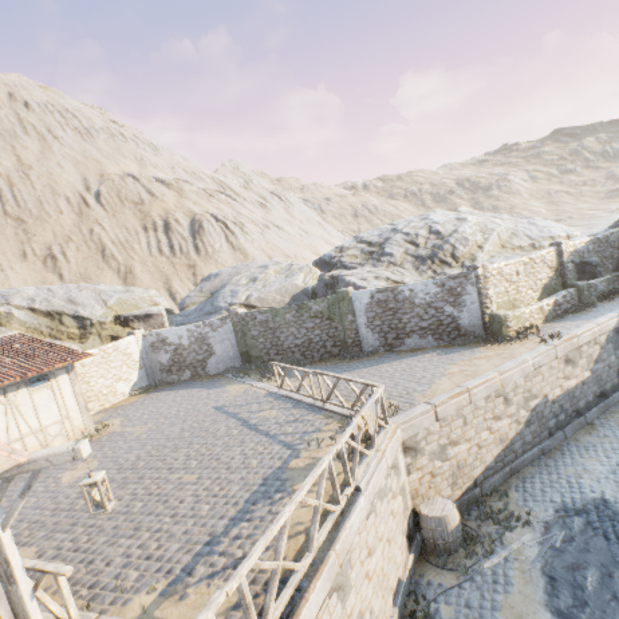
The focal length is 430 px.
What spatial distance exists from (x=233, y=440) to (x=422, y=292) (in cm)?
1033

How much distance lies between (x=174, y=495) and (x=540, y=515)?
9610mm

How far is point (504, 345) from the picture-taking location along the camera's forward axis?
1637cm

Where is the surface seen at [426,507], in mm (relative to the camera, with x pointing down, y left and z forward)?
(5229, -3106, 10860)

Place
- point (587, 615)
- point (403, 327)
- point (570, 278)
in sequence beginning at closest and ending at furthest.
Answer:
1. point (587, 615)
2. point (403, 327)
3. point (570, 278)

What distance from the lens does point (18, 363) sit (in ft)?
51.1

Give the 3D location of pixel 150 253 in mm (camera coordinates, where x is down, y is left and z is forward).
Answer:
(-6125, 17849, 50139)

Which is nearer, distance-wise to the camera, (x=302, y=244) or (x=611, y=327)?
(x=611, y=327)

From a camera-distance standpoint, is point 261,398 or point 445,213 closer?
point 261,398

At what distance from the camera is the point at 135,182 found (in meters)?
62.5

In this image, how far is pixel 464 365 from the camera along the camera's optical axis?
15.0 m

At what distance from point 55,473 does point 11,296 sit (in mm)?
16270

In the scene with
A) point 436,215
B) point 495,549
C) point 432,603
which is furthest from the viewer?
point 436,215

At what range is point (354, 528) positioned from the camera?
24.7 ft

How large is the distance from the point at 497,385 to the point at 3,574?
12316mm

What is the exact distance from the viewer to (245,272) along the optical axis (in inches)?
1122

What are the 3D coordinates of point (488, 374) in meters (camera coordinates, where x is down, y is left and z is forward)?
(2.06, -5.63, 13.05)

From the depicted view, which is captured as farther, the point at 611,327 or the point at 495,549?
the point at 611,327

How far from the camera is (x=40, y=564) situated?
6.34 meters

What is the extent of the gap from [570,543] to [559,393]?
6.09 metres

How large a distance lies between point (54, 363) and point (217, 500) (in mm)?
9875

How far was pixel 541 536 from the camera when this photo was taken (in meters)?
10.3

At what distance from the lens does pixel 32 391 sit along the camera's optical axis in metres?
15.7
